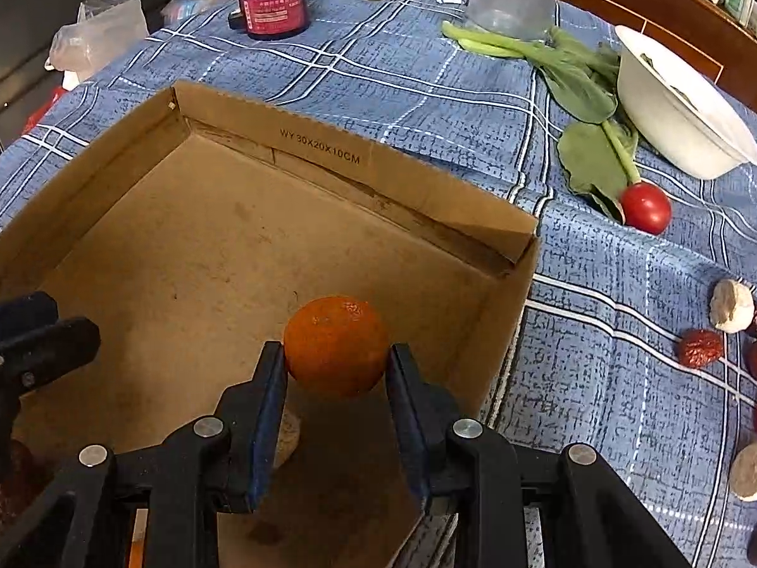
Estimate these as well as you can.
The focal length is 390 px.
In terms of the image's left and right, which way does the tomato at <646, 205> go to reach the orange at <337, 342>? Left.
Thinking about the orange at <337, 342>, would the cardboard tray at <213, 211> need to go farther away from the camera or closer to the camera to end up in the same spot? Closer.
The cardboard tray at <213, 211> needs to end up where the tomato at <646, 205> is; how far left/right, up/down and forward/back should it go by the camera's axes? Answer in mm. 221mm to the right; 4mm up; 33mm back.
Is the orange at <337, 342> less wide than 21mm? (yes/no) No.
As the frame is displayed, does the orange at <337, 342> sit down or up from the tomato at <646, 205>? Down.
